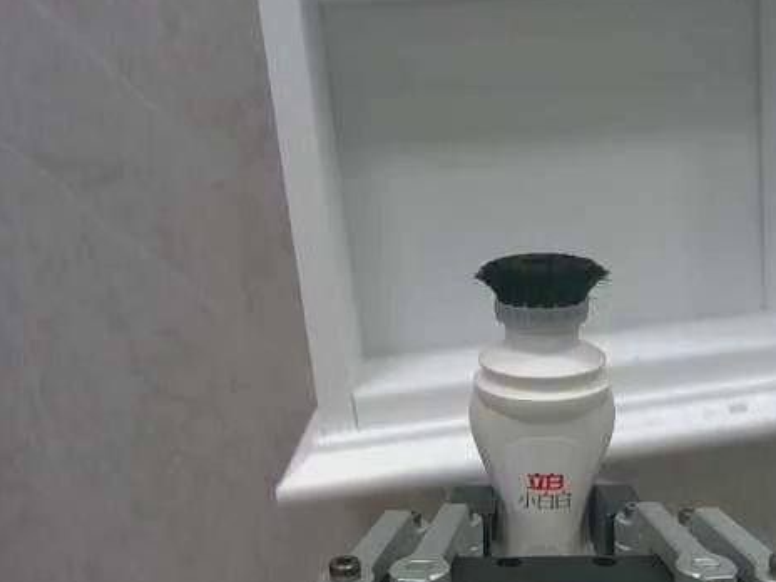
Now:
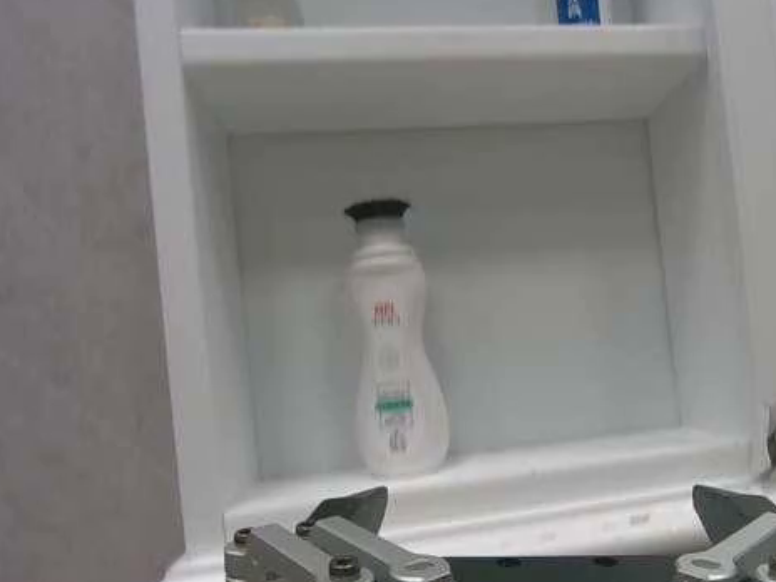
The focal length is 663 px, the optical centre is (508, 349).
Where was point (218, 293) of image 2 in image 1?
[329, 179]
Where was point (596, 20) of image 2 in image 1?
out of view
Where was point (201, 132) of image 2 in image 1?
[304, 6]
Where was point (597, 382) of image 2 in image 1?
[686, 266]
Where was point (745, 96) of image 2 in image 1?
out of view
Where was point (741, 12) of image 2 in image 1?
out of view
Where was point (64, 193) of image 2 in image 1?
[158, 67]
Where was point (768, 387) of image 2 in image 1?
out of view
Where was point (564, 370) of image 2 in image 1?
[654, 254]
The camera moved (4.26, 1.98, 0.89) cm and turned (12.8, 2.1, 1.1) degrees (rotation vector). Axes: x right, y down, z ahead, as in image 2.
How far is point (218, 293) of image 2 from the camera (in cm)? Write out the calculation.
Match in image 1: (329, 179)
Lens distortion: small
With the camera's turn undone = (329, 179) rotated by (-12.8, -2.1, -1.1) degrees = (307, 333)
Disparity in x = 307 − 218 = 89 px
Pixels from centre = 307 − 508 = -201 px
Depth = (focal length × move right − pixels from centre × move ahead) ÷ disparity = (663 × 4.26 − (-201) × 0.89) ÷ 89 = (2824.38 − (-178.89)) ÷ 89 = 3003.27 ÷ 89 = 33.7 cm
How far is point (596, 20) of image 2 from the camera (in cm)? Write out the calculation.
Match in image 1: out of view, so can't triangulate
Depth ≈ 40.0 cm
